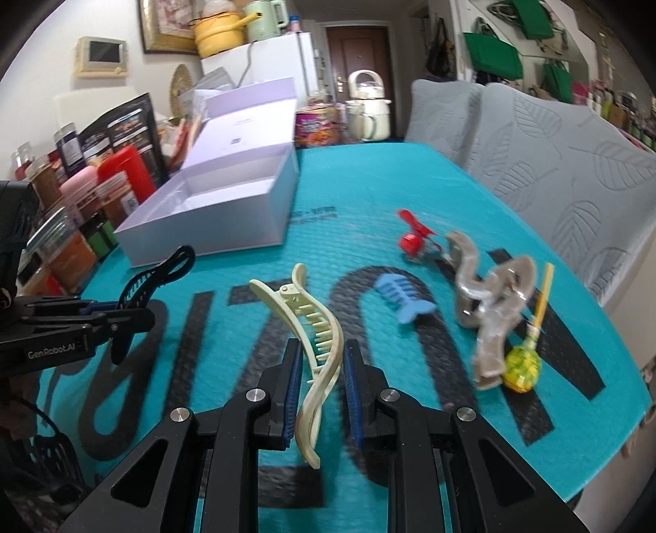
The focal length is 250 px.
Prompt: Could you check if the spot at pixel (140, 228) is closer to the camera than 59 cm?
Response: Yep.

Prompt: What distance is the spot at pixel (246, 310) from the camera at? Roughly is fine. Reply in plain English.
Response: Estimated at 20 cm.

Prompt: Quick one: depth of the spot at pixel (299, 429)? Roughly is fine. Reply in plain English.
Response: That's 9 cm.

